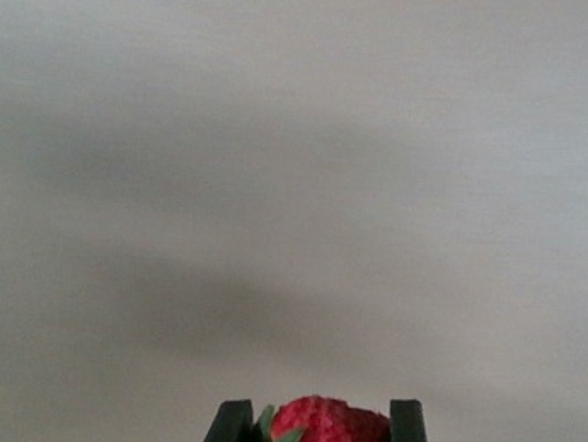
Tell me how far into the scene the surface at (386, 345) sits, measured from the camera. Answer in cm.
Roughly 24.7 centimetres from the viewpoint.
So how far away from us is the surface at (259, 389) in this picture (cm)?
Roughly 25.7 centimetres from the viewpoint.
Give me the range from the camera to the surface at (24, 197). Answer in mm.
The camera is 265 millimetres from the surface at (24, 197).
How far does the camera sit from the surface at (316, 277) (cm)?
The depth is 24.9 centimetres.
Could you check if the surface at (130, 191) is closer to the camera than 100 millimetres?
no
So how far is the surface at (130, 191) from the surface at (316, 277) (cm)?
Roughly 7.8 centimetres.
